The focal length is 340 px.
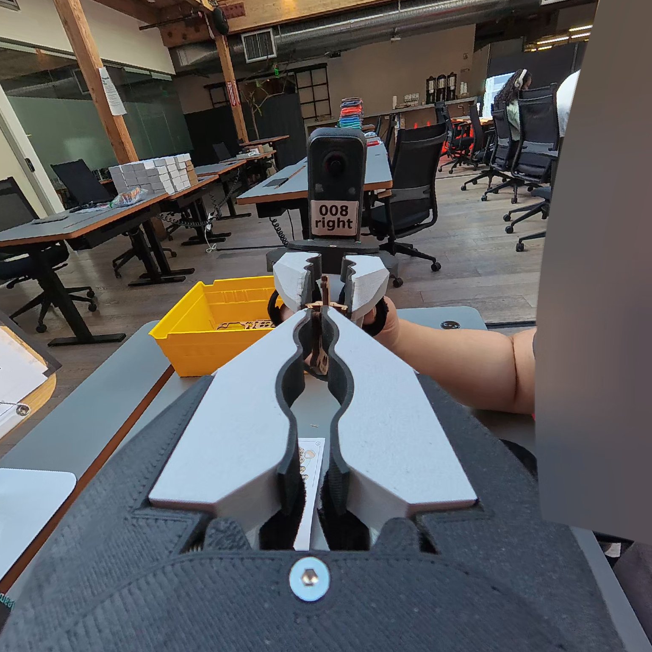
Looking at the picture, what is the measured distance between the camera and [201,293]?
2.383ft

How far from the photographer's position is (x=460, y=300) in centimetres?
225.1

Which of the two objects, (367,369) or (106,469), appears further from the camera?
(367,369)

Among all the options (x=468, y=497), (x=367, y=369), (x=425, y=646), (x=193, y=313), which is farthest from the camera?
(x=193, y=313)

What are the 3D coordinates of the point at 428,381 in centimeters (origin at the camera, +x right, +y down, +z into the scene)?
(2.8, 1.5, 9.3)

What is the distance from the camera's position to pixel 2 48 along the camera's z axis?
4.156 metres

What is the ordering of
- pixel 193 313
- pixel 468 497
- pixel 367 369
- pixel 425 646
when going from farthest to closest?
pixel 193 313 > pixel 367 369 > pixel 468 497 > pixel 425 646

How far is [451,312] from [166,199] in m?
2.922

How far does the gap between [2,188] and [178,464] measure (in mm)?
3778

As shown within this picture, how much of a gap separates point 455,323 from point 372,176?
131.1 centimetres

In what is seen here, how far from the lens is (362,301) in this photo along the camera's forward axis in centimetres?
16.6

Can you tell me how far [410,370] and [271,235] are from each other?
14.212 feet

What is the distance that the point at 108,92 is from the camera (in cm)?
383.5

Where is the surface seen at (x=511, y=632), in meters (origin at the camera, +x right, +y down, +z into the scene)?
(0.024, 0.040, 0.043)

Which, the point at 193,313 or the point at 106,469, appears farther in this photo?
the point at 193,313

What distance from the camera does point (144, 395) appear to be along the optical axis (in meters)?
0.583

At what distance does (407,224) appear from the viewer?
2432 mm

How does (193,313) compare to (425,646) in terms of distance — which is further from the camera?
(193,313)

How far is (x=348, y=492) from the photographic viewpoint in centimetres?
7.0

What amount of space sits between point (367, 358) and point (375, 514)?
0.045 metres

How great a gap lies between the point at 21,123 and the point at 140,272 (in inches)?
108.66

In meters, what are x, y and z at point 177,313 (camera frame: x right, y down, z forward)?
(-0.277, -0.023, 0.634)

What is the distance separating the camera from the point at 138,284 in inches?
127.59
